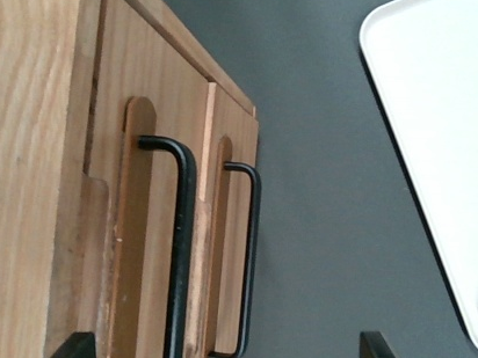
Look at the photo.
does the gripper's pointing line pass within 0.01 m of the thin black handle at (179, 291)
no

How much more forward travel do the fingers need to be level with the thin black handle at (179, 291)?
around 7 cm

